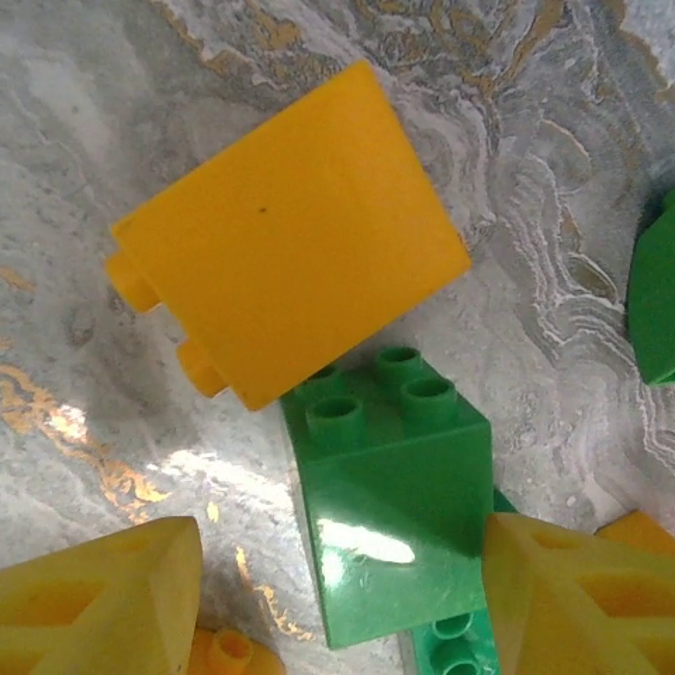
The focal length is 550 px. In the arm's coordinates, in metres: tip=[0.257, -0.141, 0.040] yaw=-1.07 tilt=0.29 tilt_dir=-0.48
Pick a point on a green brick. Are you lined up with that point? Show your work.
Green brick: pixel (388, 498)
Spot straight below the gripper: (339, 546)
Offset right in the picture: about 0.007 m
Offset up in the picture: about 0.011 m
Picture right, in the arm's axes = (cos(yaw), sin(yaw)) = (cos(-1.07), sin(-1.07)) = (0.480, -0.877)
Picture up, in the arm's axes = (-sin(yaw), cos(yaw)) = (0.877, 0.480)
Move = offset right * picture right + offset up * picture up = 0.007 * (0.480, -0.877) + 0.011 * (0.877, 0.480) = (0.013, -0.001) m
Goal = tip + move = (0.257, -0.141) + (0.013, -0.001) = (0.270, -0.142) m
Length of the move = sqrt(0.013^2 + (-0.001)^2) = 0.013 m
Lined up (within 0.02 m)? 0.013 < 0.02, so yes
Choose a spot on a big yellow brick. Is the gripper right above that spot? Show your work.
Big yellow brick: pixel (291, 234)
Spot straight below the gripper: (339, 546)
Offset right in the picture: about -0.007 m
Offset up in the picture: about 0.052 m
Picture right, in the arm's axes = (cos(yaw), sin(yaw)) = (cos(-1.07), sin(-1.07)) = (0.480, -0.877)
Picture up, in the arm's axes = (-sin(yaw), cos(yaw)) = (0.877, 0.480)
Move = offset right * picture right + offset up * picture up = -0.007 * (0.480, -0.877) + 0.052 * (0.877, 0.480) = (0.042, 0.031) m
Goal = tip + move = (0.257, -0.141) + (0.042, 0.031) = (0.299, -0.110) m
Length of the move = sqrt(0.042^2 + 0.031^2) = 0.052 m
Lined up (within 0.02 m)? 0.052 >= 0.02, so no
